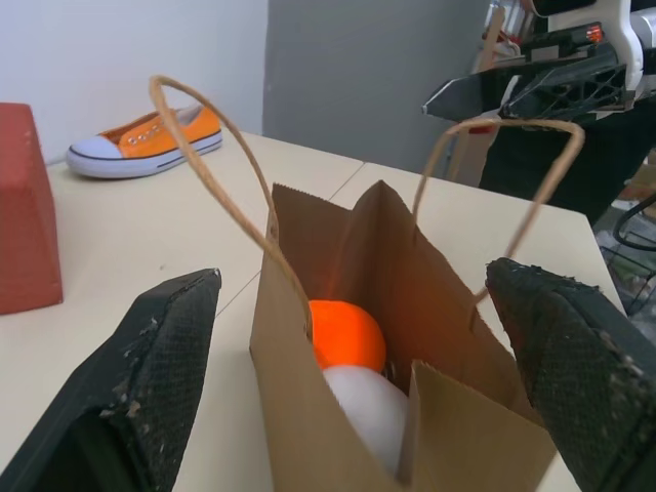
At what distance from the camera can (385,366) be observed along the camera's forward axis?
271 millimetres

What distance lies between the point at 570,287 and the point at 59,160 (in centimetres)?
67.6

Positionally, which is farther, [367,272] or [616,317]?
[367,272]

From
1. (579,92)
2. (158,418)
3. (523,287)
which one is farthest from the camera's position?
(579,92)

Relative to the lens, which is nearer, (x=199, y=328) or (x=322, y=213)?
(x=199, y=328)

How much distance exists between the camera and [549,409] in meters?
0.076

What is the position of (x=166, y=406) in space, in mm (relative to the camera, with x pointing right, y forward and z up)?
(-27, 67, -26)

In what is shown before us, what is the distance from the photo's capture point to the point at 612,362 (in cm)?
6.1

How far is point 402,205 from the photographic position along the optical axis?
24.1 centimetres

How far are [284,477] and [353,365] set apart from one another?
0.226 feet

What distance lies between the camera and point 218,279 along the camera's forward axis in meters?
0.103

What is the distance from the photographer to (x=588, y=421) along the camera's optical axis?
66 mm

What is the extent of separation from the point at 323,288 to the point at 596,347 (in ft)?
0.749

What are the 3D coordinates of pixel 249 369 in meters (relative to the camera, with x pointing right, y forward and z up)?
(-0.062, 0.317, -0.094)

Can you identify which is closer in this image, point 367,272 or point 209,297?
point 209,297

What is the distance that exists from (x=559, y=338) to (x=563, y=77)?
19.7 cm

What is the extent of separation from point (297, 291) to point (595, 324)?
0.119 meters

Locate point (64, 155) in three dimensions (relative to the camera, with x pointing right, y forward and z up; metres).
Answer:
(-0.383, 0.581, 0.137)

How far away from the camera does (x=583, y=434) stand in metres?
0.067

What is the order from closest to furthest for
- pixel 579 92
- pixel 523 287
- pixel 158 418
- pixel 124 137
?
pixel 158 418
pixel 523 287
pixel 579 92
pixel 124 137

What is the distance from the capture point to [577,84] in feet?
0.697

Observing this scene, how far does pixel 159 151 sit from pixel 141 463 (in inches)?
23.23

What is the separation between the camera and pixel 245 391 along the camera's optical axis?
300 millimetres
